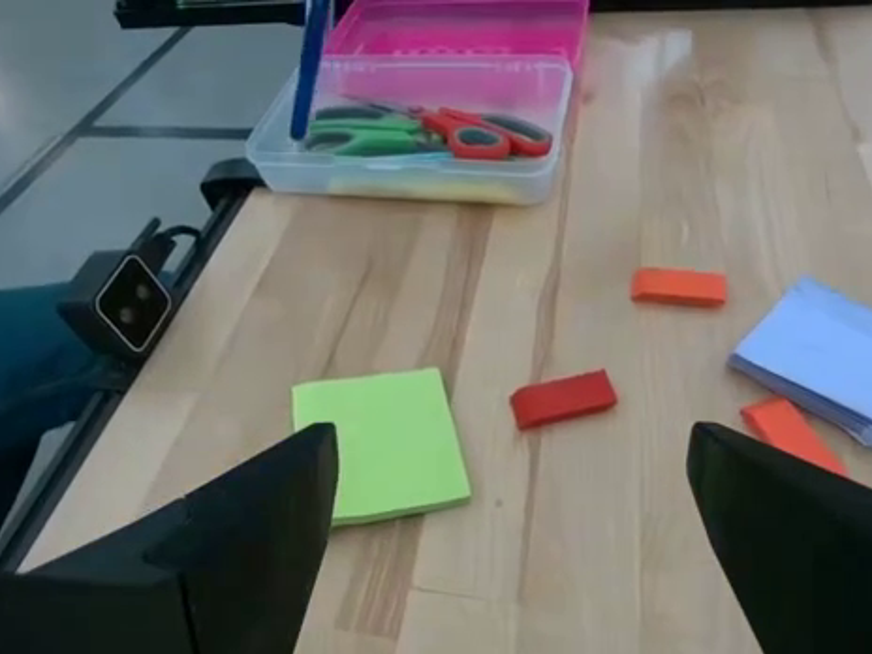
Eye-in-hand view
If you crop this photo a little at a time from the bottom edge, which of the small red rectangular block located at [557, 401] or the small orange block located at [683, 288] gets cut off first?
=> The small red rectangular block.
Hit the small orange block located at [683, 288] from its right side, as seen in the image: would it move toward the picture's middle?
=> Yes.
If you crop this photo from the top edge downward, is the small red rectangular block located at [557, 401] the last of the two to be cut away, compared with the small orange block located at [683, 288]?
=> Yes.
